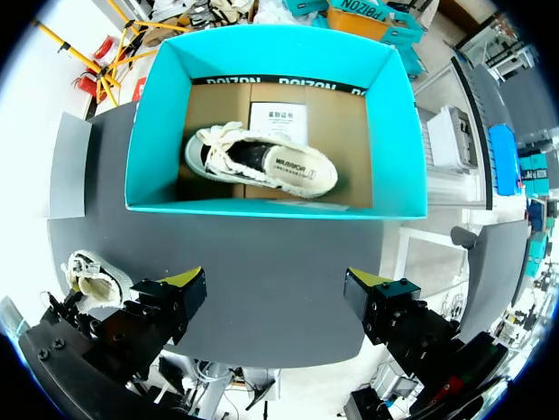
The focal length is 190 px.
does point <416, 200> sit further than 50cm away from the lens nope
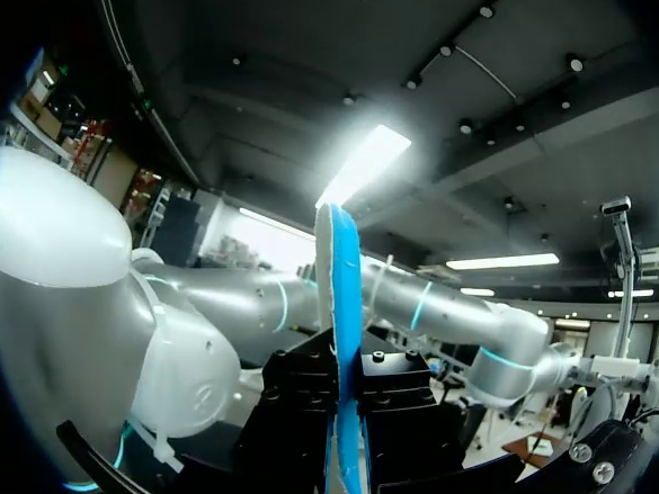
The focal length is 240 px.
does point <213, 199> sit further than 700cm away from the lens nope
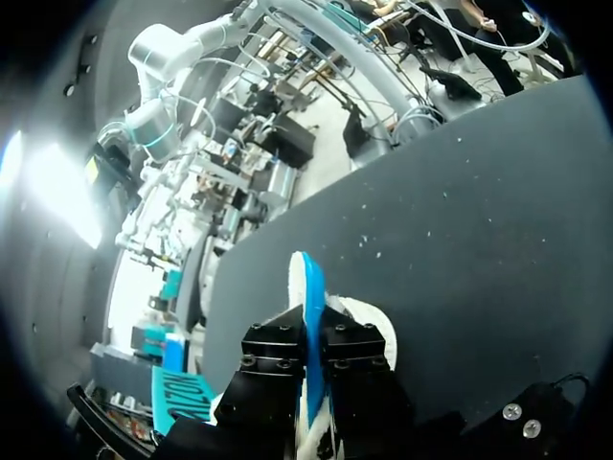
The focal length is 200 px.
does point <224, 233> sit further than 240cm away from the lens yep
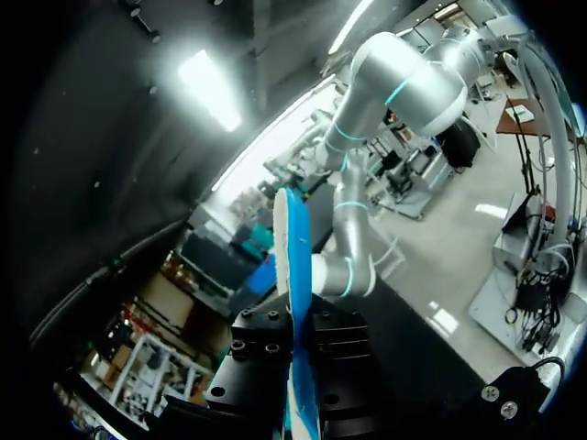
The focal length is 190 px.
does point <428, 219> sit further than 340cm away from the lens nope
